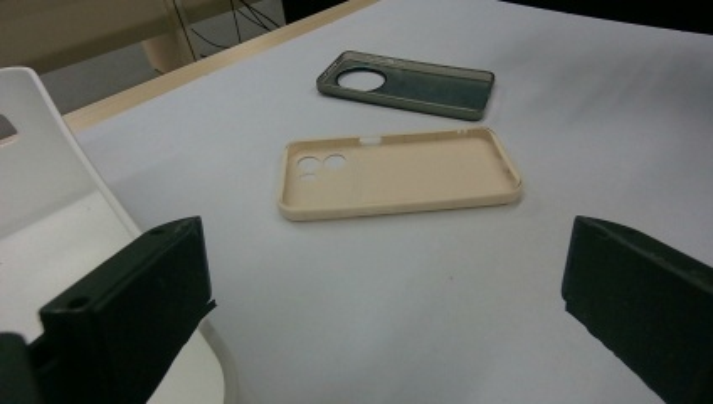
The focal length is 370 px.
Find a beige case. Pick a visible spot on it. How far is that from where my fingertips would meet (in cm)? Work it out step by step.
Where the fingertips would meet: pixel (387, 226), depth ≈ 11.4 cm
Beige case: pixel (399, 174), depth ≈ 27.5 cm
Ahead = object depth - fingertip depth = 27.5 - 11.4 = 16.1 cm
Right of the fingertips ≈ 2.3 cm
Down from the fingertips ≈ -2.9 cm
Straight-line distance = √(ahead² + right² + down²) = √(16.1² + 2.3² + (-2.9)²) = 16.5 cm
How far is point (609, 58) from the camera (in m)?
0.397
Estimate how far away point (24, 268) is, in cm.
22.6
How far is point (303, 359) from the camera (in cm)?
18.0
